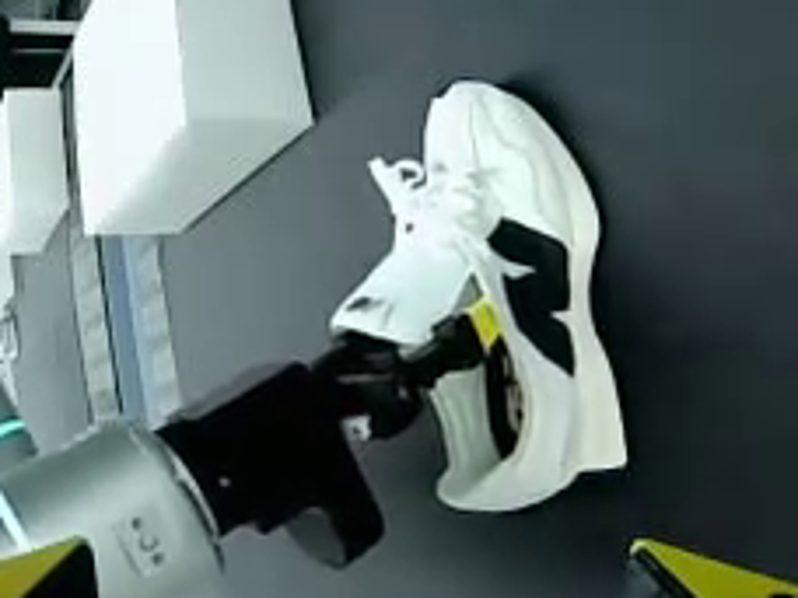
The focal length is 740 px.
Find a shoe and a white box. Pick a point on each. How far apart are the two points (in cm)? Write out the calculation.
Shoe: at (495, 204), depth ≈ 45.8 cm
White box: at (190, 92), depth ≈ 64.7 cm
Offset across the image ≈ 27.4 cm
Depth offset = 64.7 − 45.8 = 18.9 cm
Straight-line distance = √(offset across the image² + depth offset²) = √(27.4² + 18.9²) = 33.3 cm
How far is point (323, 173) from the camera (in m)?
0.722
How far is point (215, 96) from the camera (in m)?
0.661
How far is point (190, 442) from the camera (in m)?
0.328
